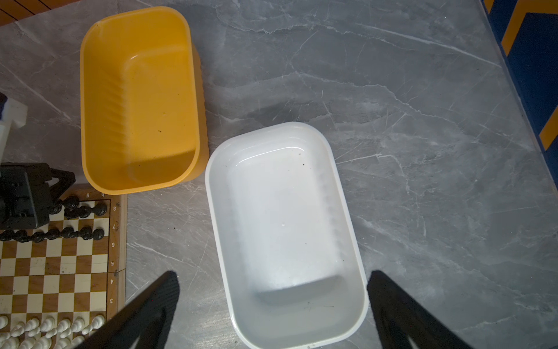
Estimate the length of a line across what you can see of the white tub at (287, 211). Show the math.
Actual size ≈ 16.3 cm
Opposite edges: (218, 255), (351, 222)
Size in the image = √((351 − 218)² + (255 − 222)²) = 137 px
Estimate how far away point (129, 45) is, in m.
0.328
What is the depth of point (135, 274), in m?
0.307
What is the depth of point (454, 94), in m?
0.305
